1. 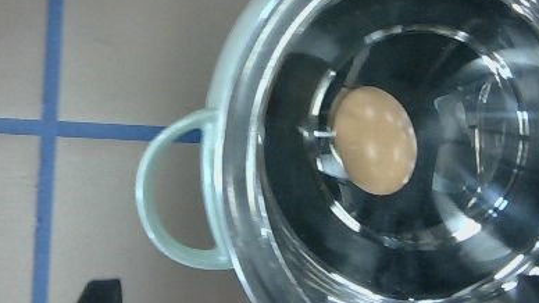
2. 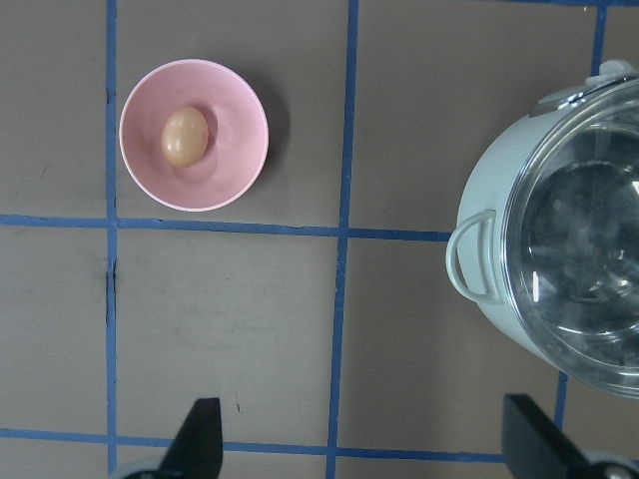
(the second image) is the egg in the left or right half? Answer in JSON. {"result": "left"}
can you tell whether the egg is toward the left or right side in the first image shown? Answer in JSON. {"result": "right"}
